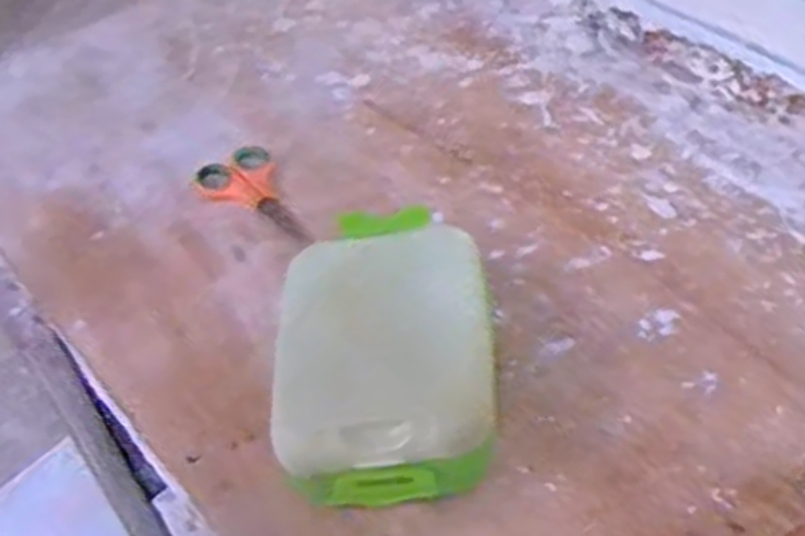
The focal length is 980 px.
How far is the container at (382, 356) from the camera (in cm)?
54.9
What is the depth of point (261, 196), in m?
0.687
